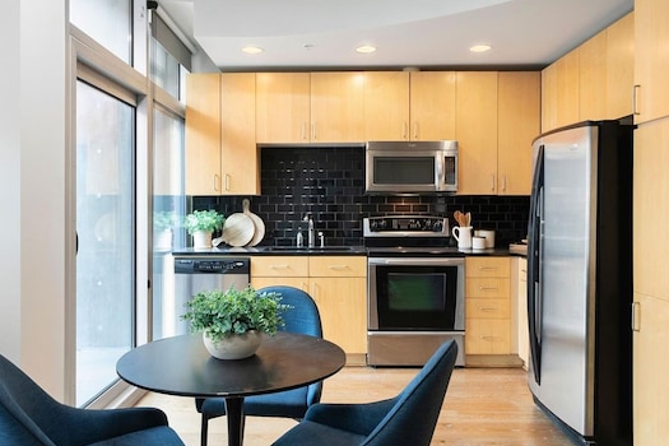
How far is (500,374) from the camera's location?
3.91 m

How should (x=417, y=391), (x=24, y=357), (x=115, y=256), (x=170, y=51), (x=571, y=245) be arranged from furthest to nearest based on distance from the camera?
(x=170, y=51)
(x=115, y=256)
(x=571, y=245)
(x=24, y=357)
(x=417, y=391)

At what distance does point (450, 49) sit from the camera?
3.77 m

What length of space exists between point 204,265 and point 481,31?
262 cm

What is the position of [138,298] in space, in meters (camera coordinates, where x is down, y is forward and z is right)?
(0.52, 3.43, -1.35)

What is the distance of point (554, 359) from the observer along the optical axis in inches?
110

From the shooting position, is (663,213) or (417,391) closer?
(417,391)

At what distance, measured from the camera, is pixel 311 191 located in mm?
4512

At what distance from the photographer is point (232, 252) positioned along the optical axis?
3968 mm

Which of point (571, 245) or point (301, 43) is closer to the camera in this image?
point (571, 245)

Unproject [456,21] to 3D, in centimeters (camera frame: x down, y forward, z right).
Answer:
(-128, 319, 77)

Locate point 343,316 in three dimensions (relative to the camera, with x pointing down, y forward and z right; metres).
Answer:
(0.73, 3.99, 0.07)

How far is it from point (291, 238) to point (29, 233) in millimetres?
2643

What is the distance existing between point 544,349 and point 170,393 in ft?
7.30

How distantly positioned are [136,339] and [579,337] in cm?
270

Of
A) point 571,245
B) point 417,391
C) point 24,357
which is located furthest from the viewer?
point 571,245

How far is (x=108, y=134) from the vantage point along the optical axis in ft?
9.72

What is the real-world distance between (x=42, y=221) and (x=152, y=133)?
1.43m

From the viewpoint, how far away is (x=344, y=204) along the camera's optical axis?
4.53 meters

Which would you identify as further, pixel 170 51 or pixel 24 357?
pixel 170 51

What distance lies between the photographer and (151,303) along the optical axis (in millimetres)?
3489

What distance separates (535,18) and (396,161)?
1494 millimetres

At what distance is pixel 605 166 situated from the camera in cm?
244
